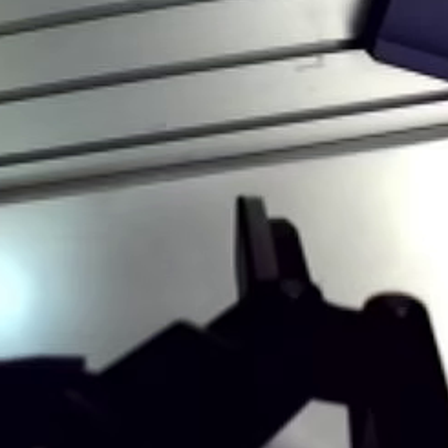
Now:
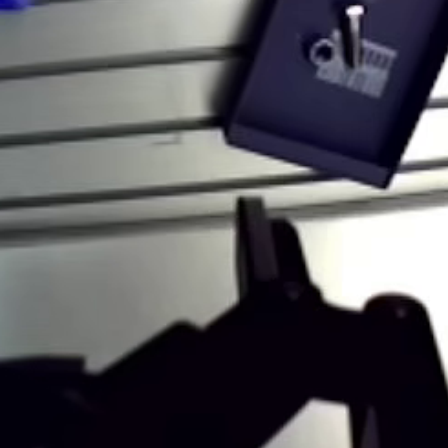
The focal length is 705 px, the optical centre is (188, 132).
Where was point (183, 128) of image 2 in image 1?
[325, 51]
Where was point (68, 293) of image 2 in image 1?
[212, 229]
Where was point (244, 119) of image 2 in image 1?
[389, 36]
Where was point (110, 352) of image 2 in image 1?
hidden
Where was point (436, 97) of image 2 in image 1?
out of view
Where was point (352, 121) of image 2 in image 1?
out of view
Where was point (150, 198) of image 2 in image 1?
[293, 124]
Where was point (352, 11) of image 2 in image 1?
out of view
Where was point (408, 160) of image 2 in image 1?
out of view
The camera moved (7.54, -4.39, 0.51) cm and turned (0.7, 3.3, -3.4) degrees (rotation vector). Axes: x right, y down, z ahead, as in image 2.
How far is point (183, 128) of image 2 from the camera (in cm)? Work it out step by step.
Same point in image 1: (325, 51)
Lens distortion: small
Corrected for the turn = (325, 51) rotated by (-0.7, -3.3, 3.4) degrees = (287, 67)
Disparity in x = 287 - 183 = 104 px
Pixels from centre = 287 - 188 = 99 px
Depth = (focal length × move right - pixels from centre × move ahead) / disparity = (705 × 7.54 - 99 × 0.51) / 104 = (5315.7 - 50.49) / 104 = 5265.21 / 104 = 50.6 cm
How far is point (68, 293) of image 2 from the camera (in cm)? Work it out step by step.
Same point in image 1: (212, 229)
Lens distortion: too large to triangulate
Estimated depth ≈ 53.2 cm
